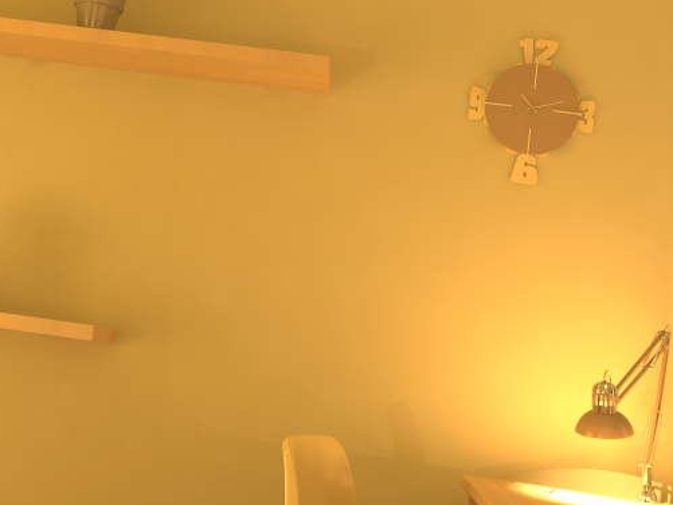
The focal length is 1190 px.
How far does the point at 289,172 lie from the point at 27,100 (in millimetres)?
817

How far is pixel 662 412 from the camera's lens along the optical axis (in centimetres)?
339

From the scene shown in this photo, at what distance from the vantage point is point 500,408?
11.1 feet

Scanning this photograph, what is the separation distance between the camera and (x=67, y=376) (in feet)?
11.2

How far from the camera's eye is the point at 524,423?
3.39m

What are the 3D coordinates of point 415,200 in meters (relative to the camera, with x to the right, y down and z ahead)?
(0.23, -0.15, 3.46)

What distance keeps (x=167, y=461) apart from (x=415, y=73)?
4.36 feet

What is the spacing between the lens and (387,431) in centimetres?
340

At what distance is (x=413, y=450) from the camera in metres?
3.39

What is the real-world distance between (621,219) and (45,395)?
1.72 meters

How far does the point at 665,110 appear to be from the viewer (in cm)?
347

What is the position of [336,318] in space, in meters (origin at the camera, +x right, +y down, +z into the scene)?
(0.00, 0.19, 3.43)

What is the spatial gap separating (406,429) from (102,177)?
1.14 metres

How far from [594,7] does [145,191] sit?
1.43 meters

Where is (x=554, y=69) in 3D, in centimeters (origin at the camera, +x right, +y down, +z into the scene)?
(63, -53, 346)

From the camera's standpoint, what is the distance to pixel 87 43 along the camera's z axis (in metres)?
3.23

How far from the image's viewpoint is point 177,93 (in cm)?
350

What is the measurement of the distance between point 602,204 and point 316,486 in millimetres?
1196
